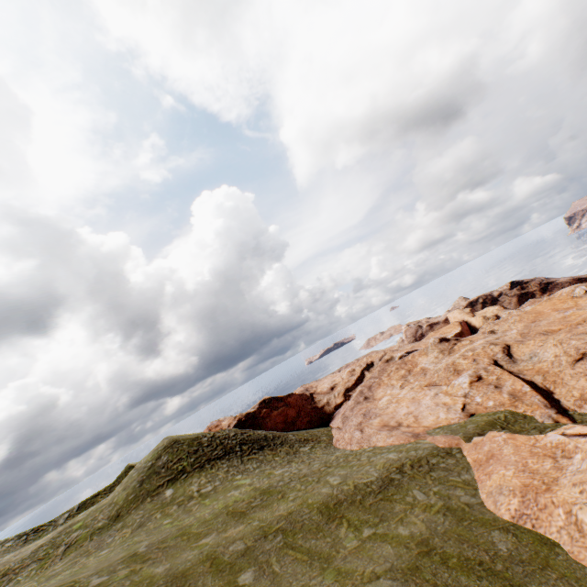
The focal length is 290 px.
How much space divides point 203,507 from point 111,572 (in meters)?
9.22

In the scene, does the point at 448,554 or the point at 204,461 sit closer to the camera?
the point at 448,554

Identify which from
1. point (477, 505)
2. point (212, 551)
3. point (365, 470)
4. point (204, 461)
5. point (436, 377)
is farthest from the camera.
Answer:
point (436, 377)

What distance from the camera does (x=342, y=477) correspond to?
21953 mm

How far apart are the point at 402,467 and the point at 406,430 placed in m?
9.90

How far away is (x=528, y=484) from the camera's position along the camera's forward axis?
14.1 meters

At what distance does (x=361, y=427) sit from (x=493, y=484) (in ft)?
62.5

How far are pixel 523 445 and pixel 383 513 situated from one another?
896 centimetres

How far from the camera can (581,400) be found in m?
24.4

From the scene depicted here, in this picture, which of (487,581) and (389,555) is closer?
(487,581)

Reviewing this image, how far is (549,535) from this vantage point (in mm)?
11742

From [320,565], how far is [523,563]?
7894mm

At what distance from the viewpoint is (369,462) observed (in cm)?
2359

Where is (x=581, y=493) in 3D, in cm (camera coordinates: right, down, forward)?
(1177, 818, 1198)

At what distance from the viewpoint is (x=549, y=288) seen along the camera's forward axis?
79875 millimetres

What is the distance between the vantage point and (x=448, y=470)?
18.9 metres

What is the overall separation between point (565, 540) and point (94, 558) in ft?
96.7

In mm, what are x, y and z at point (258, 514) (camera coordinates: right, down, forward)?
(-2327, 14538, 19344)

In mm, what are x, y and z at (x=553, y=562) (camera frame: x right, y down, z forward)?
(9309, 9638, 10508)

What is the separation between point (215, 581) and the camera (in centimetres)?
1359

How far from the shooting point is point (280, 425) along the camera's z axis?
51.6 metres

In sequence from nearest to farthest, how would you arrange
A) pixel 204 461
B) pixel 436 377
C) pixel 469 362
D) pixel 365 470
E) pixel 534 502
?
pixel 534 502, pixel 365 470, pixel 204 461, pixel 469 362, pixel 436 377

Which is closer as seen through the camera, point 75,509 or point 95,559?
point 95,559
